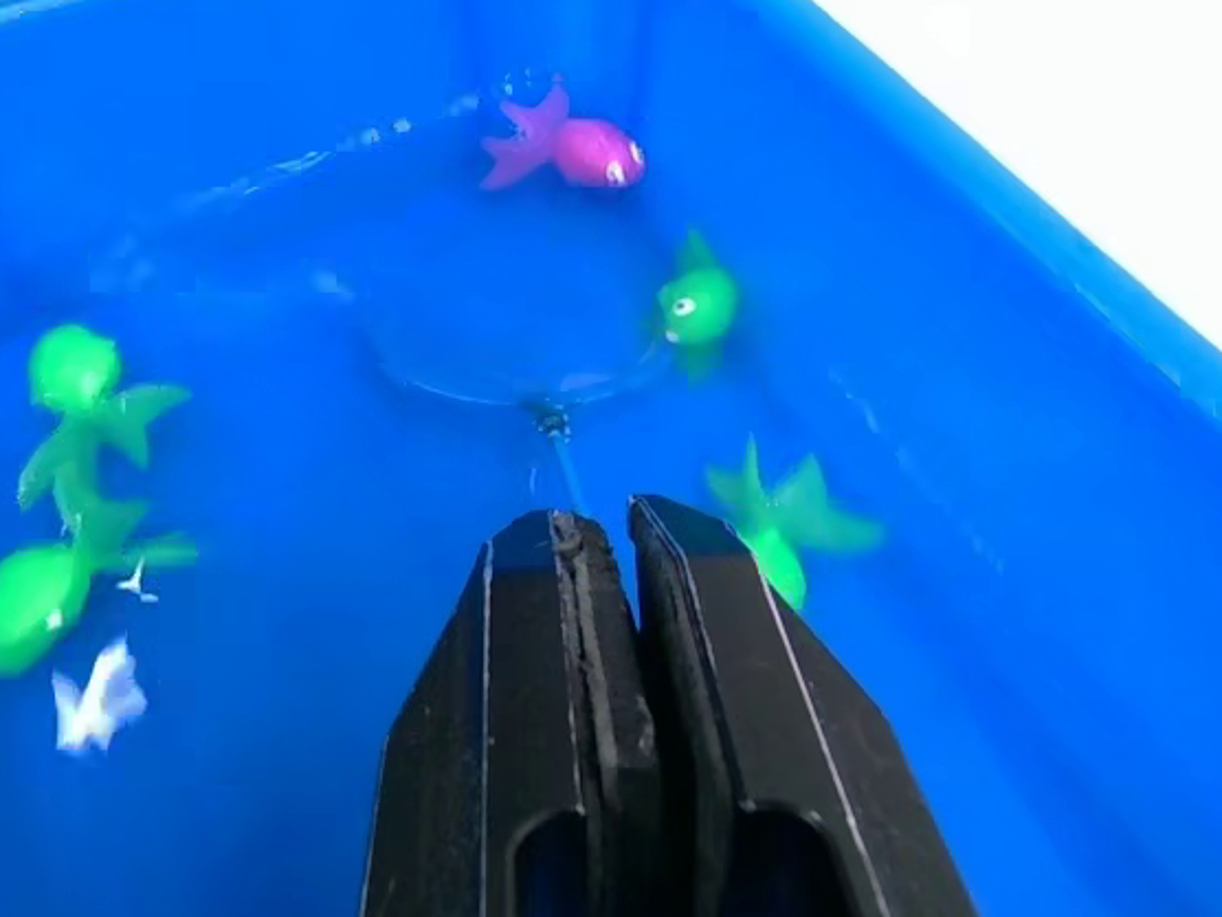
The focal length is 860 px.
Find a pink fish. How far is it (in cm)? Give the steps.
Pixel: (570, 146)
Edges: (561, 86), (562, 176)
Size in the image = sqrt((562 - 561)^2 + (176 - 86)^2) = 90 px
Real size ≈ 2.0 cm
Depth = focal length * real size / size in the image = 860 * 2.0 / 90 = 19.1 cm
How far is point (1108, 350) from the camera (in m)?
0.112
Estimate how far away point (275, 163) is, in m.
0.193
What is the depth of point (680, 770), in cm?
6.4
